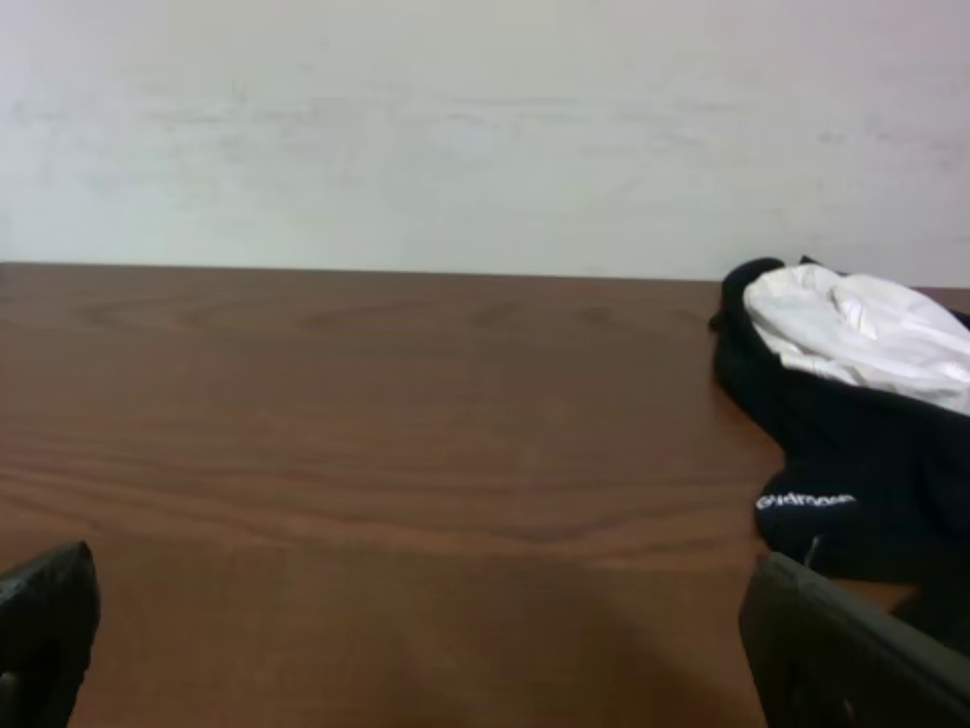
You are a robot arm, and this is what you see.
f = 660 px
Prompt: lateral delta fingertips to the black garment @ 914,488
Answer in cm. Answer in JSON. Positive means right.
Response: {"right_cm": 24.6}

Prompt: Distance from the jaw tips to the black garment @ 914,488 along the approach axis? Answer in cm. Answer in JSON.
Response: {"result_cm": 20.0}

